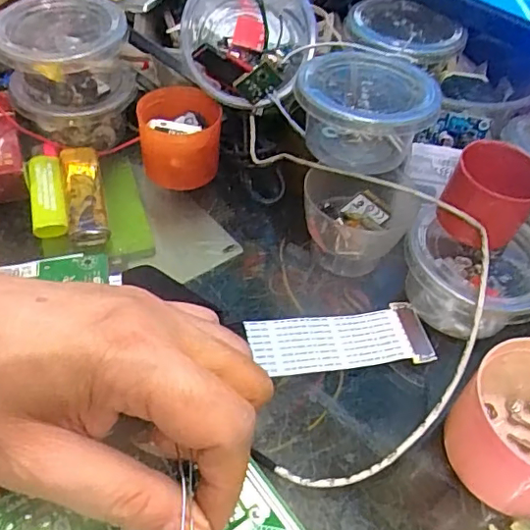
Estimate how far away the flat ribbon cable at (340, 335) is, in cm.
29.7
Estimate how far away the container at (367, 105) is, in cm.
32.1
